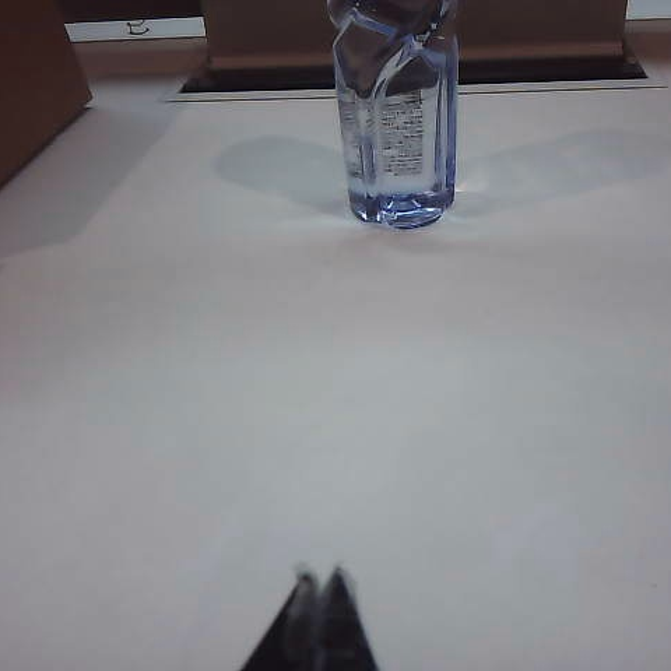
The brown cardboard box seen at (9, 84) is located 0.45 meters from the end effector's fingertips.
